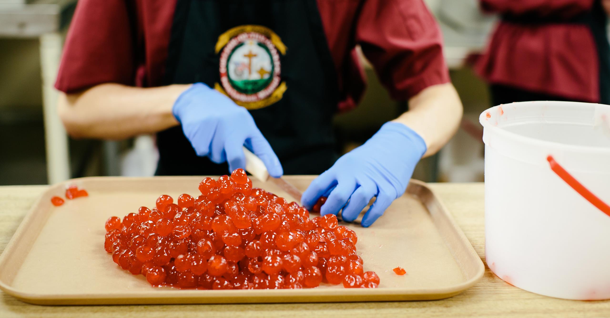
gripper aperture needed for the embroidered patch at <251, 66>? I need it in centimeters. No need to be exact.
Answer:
9 centimeters.
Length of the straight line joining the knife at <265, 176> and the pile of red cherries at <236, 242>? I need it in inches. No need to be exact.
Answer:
6 inches.
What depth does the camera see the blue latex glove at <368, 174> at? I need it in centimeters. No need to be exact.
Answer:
80 centimeters.
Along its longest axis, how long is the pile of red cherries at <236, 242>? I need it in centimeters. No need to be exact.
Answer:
25 centimeters.
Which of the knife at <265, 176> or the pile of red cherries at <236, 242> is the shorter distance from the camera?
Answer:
The pile of red cherries.
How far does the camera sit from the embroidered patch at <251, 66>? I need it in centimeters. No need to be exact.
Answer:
93 centimeters.
